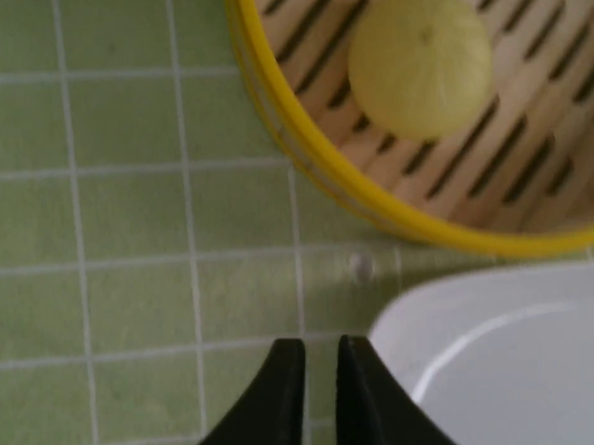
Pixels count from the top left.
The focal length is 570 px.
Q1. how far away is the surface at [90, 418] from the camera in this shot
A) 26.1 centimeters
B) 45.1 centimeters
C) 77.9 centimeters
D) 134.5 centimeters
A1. A)

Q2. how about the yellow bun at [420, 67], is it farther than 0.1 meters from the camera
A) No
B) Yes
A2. B)

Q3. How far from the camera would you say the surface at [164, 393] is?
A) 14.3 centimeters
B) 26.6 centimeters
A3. B)

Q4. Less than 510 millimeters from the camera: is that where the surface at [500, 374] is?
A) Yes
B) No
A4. A)

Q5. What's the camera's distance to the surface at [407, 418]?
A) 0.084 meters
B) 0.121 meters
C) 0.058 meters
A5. A)

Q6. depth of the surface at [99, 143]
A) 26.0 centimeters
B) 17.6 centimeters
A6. A)

